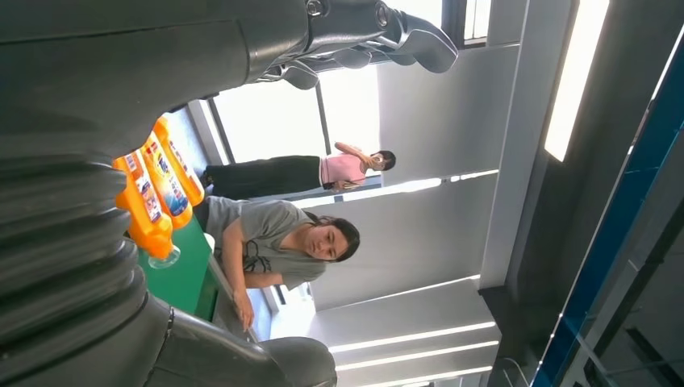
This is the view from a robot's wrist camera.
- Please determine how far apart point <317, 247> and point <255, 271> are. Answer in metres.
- Around 0.27m.
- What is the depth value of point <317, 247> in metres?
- Around 1.36m.
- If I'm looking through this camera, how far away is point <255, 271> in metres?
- Around 1.39m.
